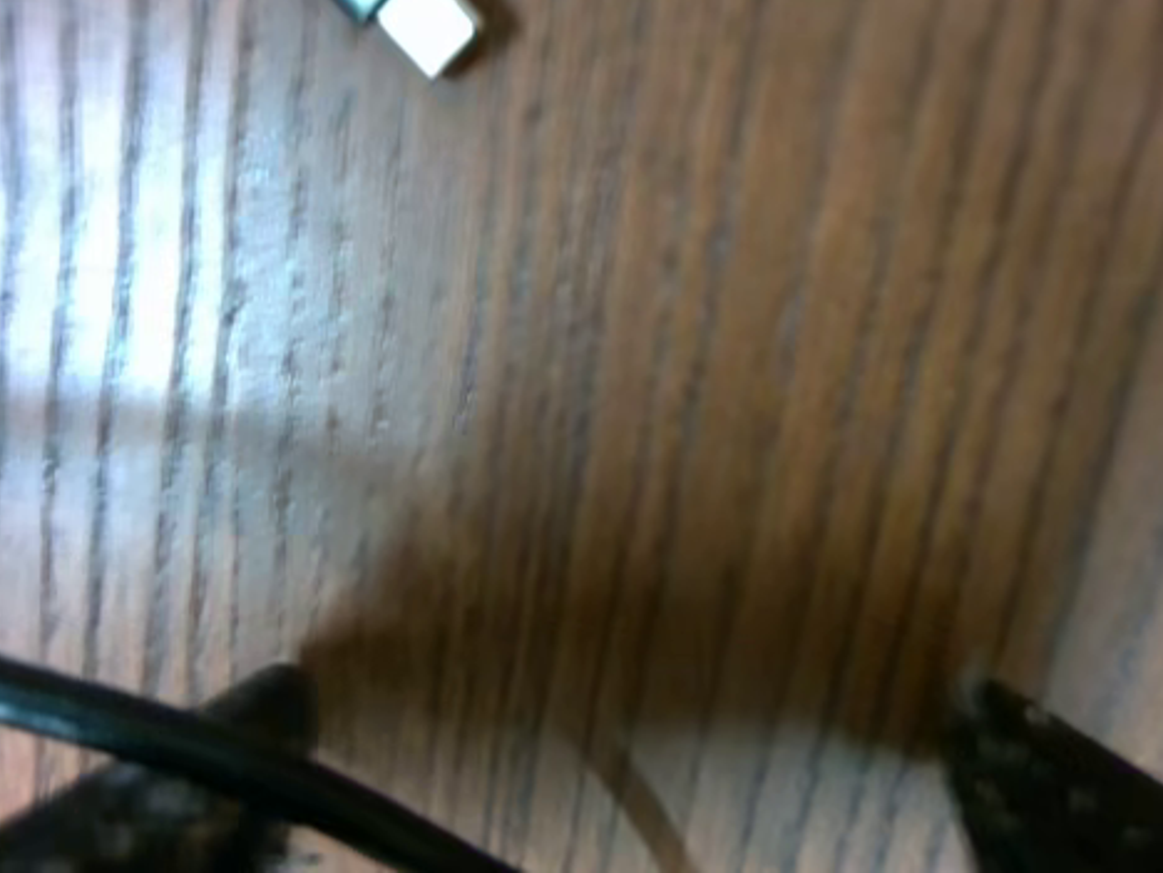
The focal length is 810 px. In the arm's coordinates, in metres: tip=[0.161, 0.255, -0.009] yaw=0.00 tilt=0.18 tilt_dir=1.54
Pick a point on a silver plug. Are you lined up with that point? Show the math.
Silver plug: pixel (451, 28)
Going straight down, the gripper lands at: (630, 708)
Offset right in the picture ≈ -0.017 m
Offset up in the picture ≈ 0.073 m
Picture right, in the arm's axes = (cos(yaw), sin(yaw)) = (cos(0.00), sin(0.00)) = (1.000, 0.000)
Picture up, in the arm's axes = (-sin(yaw), cos(yaw)) = (0.000, 1.000)
Move = offset right * picture right + offset up * picture up = -0.017 * (1.000, 0.000) + 0.073 * (0.000, 1.000) = (-0.017, 0.073) m
Target = tip + move = (0.161, 0.255) + (-0.017, 0.073) = (0.144, 0.328) m
Distance to move = sqrt((-0.017)^2 + 0.073^2) = 0.075 m
Lined up (within 0.02 m)? 0.075 >= 0.02, so no
